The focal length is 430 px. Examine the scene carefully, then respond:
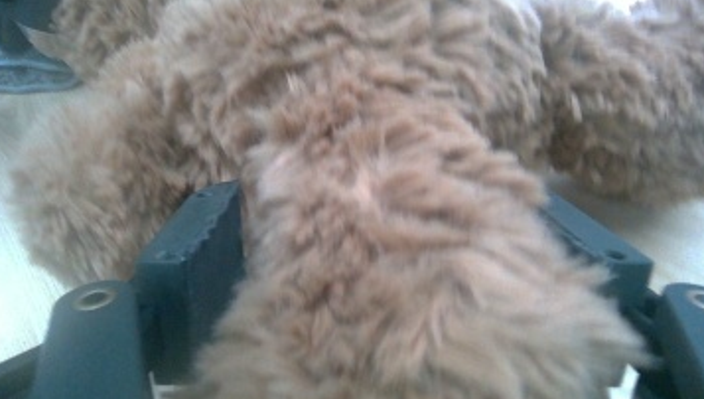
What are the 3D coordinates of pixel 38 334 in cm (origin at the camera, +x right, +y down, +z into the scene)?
(-13.1, 5.7, 17.4)

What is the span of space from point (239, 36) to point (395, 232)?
2.06 inches

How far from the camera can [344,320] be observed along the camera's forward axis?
0.070 m

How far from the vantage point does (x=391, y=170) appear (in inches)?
3.07

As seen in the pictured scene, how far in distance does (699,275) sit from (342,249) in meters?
0.141

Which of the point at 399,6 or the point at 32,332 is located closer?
the point at 399,6

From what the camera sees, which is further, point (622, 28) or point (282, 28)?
point (622, 28)

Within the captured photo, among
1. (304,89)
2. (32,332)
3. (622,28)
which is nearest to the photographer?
(304,89)

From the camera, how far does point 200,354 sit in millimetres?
68

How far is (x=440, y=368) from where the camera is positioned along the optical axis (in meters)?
0.064

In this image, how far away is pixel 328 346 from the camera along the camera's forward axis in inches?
2.70

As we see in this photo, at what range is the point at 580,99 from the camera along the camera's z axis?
0.379ft

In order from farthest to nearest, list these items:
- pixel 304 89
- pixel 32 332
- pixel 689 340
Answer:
1. pixel 32 332
2. pixel 304 89
3. pixel 689 340

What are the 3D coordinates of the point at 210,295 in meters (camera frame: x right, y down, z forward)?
(-0.024, 0.016, 0.072)

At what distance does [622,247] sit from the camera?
2.99 inches

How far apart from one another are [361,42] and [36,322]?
18.5 centimetres

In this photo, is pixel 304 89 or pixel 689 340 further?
pixel 304 89

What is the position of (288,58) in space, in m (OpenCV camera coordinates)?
(-0.013, -0.029, 0.086)

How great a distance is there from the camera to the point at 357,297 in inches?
2.77

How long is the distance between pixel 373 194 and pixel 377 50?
30 mm

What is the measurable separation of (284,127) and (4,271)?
19.8 centimetres

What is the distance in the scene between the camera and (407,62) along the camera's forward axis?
0.278 ft

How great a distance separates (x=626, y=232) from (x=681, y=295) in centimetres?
10.4
